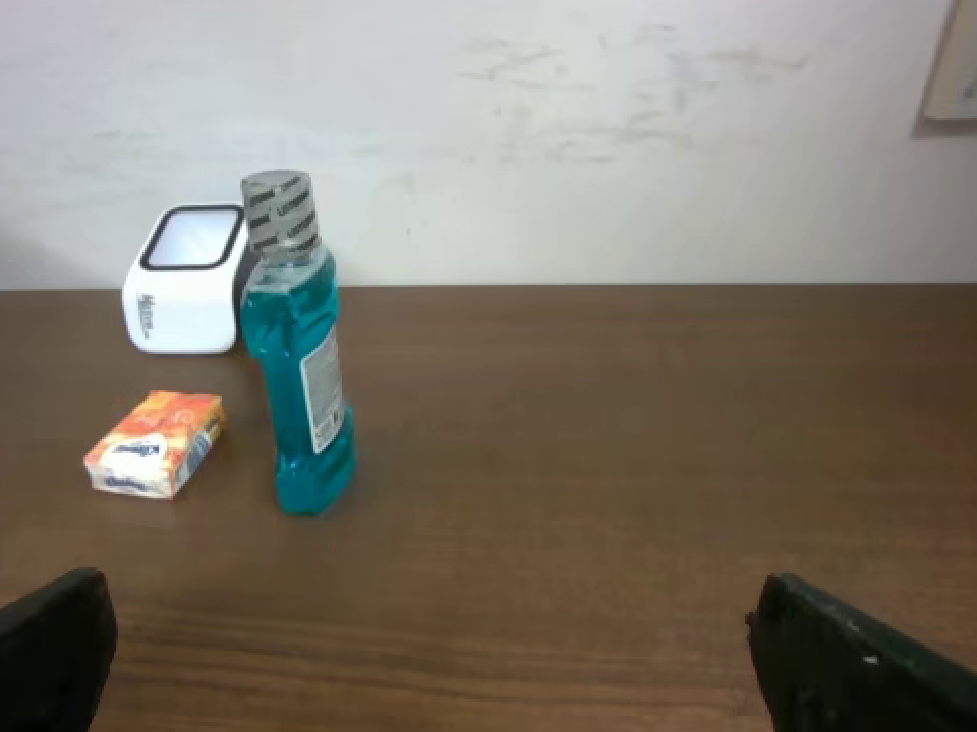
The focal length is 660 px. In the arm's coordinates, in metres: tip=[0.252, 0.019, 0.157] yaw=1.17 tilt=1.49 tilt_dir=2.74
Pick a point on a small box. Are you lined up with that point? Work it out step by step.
Small box: at (143, 458)
Spot straight below the gripper: below the picture
Gap right in the picture ≈ -0.173 m
Gap up in the picture ≈ 0.234 m
Picture right, in the arm's axes = (cos(yaw), sin(yaw)) = (cos(1.17), sin(1.17)) = (0.390, 0.921)
Picture up, in the arm's axes = (-sin(yaw), cos(yaw)) = (-0.921, 0.390)
Move = gap right × picture right + gap up × picture up = -0.173 × (0.390, 0.921) + 0.234 × (-0.921, 0.390) = (-0.283, -0.068) m
New position = tip + move = (0.252, 0.019) + (-0.283, -0.068) = (-0.031, -0.049) m
Distance to move = √((-0.283)² + (-0.068)²) = 0.291 m
Lined up (within 0.02 m)? 0.291 ≥ 0.02, so no
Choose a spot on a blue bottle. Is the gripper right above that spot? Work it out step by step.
Blue bottle: at (294, 303)
Spot straight below the gripper: below the picture
Gap right in the picture ≈ -0.065 m
Gap up in the picture ≈ 0.207 m
Picture right, in the arm's axes = (cos(yaw), sin(yaw)) = (cos(1.17), sin(1.17)) = (0.390, 0.921)
Picture up, in the arm's axes = (-sin(yaw), cos(yaw)) = (-0.921, 0.390)
Move = gap right × picture right + gap up × picture up = -0.065 × (0.390, 0.921) + 0.207 × (-0.921, 0.390) = (-0.216, 0.021) m
New position = tip + move = (0.252, 0.019) + (-0.216, 0.021) = (0.036, 0.040) m
Distance to move = √((-0.216)² + 0.021²) = 0.217 m
Lined up (within 0.02 m)? 0.217 ≥ 0.02, so no
